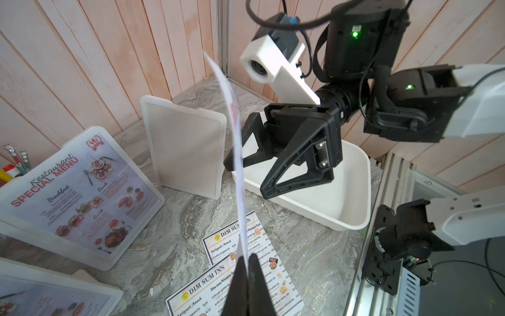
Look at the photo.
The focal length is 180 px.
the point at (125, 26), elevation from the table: 211 millimeters
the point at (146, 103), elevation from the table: 200 millimeters
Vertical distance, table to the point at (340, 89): 323 millimeters
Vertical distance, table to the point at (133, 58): 145 millimeters
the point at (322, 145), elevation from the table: 318 millimeters
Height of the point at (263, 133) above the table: 270 millimeters
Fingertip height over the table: 328 millimeters
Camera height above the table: 434 millimeters
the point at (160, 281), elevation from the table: 0 millimeters
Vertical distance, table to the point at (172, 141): 139 millimeters
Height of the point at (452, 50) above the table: 281 millimeters
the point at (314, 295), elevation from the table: 0 millimeters
